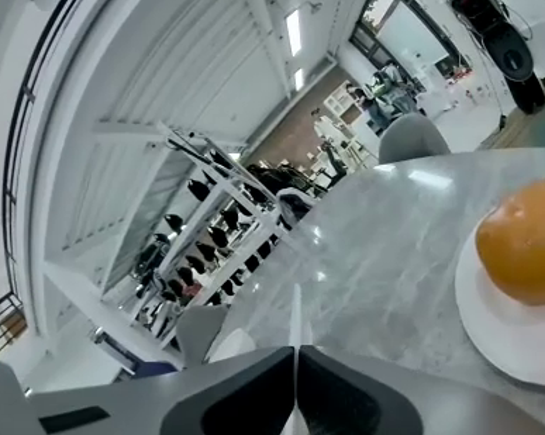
Input: Guess how far point x=240, y=196 is from the lens. Report lengths in metres.
Output: 1.33
Input: Please report the distance between the lens and point x=413, y=334. Report lengths in metres.
Output: 0.13
Input: Now find how far point x=141, y=78 is from point x=368, y=301. Report lengths in metres.
Output: 2.62
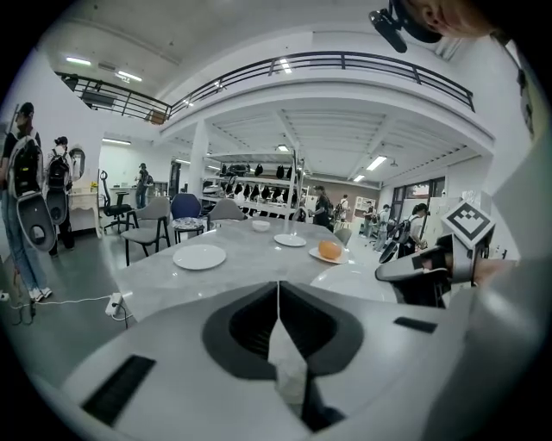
Input: Guess how far point x=158, y=186 is from the lens. Report lengths in metres.
Output: 3.89
Input: Please report the distance between the lens and point x=201, y=133. Report lengths in metres.
Output: 2.12
Input: Now find how far point x=266, y=238 is from point x=158, y=186. Report lengths in metres.
Output: 5.73
